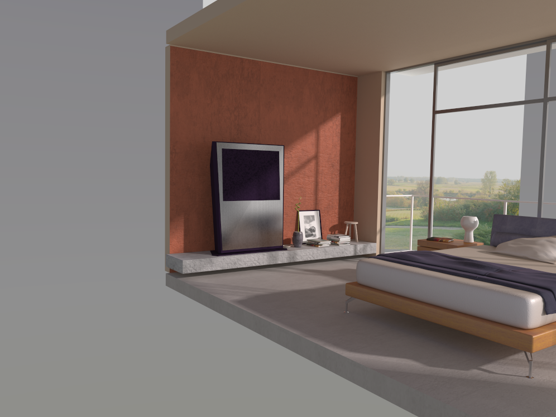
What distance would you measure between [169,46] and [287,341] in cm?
439

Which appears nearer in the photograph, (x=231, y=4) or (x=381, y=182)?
(x=231, y=4)

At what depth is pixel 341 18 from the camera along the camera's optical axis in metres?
5.51

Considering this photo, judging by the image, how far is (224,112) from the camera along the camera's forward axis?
287 inches

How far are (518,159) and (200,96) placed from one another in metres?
21.6

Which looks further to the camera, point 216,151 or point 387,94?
point 387,94

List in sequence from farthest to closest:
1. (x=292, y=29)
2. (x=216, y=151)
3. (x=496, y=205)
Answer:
(x=496, y=205) → (x=216, y=151) → (x=292, y=29)

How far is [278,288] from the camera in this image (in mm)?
6135

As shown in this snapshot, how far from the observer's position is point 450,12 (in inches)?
206

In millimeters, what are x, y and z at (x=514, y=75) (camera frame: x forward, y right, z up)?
(24140, 11512, 6471)

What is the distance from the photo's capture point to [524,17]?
17.6ft

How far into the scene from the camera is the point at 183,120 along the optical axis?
22.8 ft

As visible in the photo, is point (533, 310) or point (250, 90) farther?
point (250, 90)

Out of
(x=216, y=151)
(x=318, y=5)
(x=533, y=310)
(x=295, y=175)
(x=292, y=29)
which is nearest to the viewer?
(x=533, y=310)

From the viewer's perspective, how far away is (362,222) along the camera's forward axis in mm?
8722

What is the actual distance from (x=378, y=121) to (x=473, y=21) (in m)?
2.92

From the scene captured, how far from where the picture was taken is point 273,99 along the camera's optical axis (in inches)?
306

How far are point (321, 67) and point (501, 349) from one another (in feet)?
17.6

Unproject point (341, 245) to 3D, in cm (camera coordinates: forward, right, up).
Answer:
(804, 104, -61)

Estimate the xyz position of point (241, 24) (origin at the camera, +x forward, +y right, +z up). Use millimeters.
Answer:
(5805, -430, 2155)

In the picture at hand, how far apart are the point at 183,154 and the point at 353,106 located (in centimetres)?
336

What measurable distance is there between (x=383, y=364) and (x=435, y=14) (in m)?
3.73

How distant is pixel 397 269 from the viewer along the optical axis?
4.62 metres
